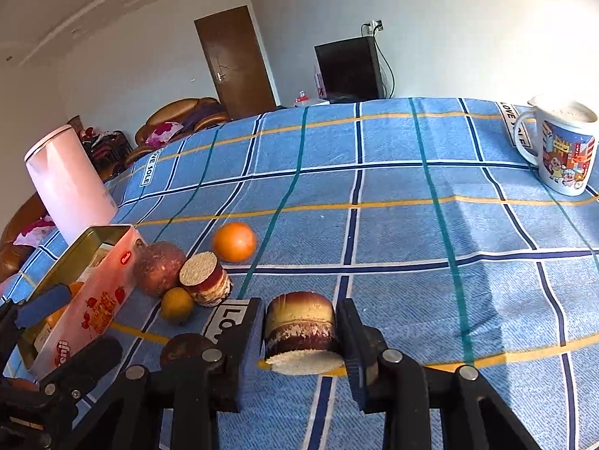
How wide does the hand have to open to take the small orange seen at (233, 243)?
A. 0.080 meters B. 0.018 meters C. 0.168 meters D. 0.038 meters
D
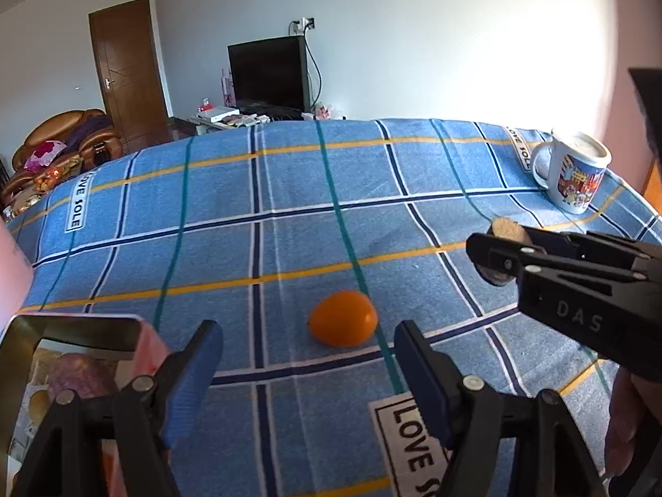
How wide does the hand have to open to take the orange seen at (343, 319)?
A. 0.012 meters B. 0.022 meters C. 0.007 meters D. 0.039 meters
D
